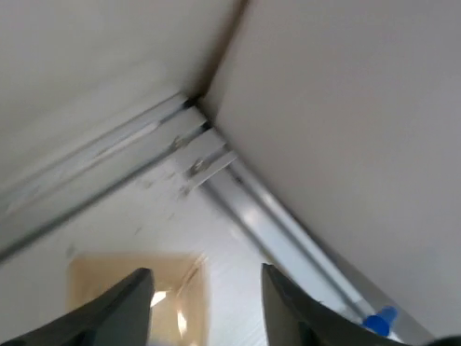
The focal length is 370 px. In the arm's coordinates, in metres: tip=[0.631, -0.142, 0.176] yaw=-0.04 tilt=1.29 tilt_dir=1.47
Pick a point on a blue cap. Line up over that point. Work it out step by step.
Blue cap: at (380, 322)
Spot straight below the gripper: (176, 326)
Gap right in the picture ≈ 0.176 m
Gap up in the picture ≈ 0.007 m
Picture right, in the arm's axes = (cos(yaw), sin(yaw)) = (cos(-0.04), sin(-0.04)) = (0.999, -0.040)
Picture up, in the arm's axes = (-sin(yaw), cos(yaw)) = (0.040, 0.999)
Move = gap right × picture right + gap up × picture up = 0.176 × (0.999, -0.040) + 0.007 × (0.040, 0.999) = (0.176, 0.000) m
Target = tip + move = (0.631, -0.142) + (0.176, 0.000) = (0.807, -0.142) m
Length of the move = √(0.176² + 0.000²) = 0.176 m
Already lined up (within 0.02 m)? 0.176 ≥ 0.02, so no
